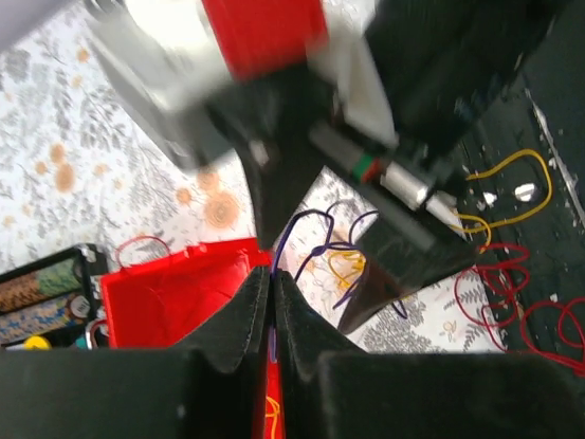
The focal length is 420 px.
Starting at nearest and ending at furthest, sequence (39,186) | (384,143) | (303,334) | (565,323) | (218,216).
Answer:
(303,334), (384,143), (565,323), (218,216), (39,186)

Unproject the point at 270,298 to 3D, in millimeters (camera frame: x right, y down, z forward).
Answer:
(-6, 21, 111)

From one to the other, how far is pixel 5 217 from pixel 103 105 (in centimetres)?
24.8

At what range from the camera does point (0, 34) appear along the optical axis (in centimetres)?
66.6

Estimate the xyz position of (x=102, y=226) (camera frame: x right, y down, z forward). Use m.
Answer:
(-0.252, 0.010, 0.539)

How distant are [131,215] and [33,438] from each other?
527 millimetres

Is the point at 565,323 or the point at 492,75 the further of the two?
the point at 565,323

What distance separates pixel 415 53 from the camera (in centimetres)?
14.3

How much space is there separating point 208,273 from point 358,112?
1.191 ft

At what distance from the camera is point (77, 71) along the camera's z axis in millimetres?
574

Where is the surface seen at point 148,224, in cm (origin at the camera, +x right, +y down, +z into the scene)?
(-17.9, 0.7, 50.9)

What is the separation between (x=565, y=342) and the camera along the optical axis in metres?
0.344

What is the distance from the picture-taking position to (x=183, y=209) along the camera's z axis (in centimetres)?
49.0

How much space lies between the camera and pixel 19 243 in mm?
600

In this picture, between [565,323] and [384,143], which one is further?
[565,323]

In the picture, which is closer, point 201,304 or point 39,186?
point 201,304

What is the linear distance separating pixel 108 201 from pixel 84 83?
0.177m

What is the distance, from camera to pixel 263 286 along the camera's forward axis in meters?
0.119

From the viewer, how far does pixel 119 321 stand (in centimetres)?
42.7

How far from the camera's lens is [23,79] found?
61.9cm

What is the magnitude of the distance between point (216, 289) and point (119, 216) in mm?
173

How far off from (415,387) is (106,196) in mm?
570

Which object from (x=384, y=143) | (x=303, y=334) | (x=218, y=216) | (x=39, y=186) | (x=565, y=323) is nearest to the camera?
(x=303, y=334)
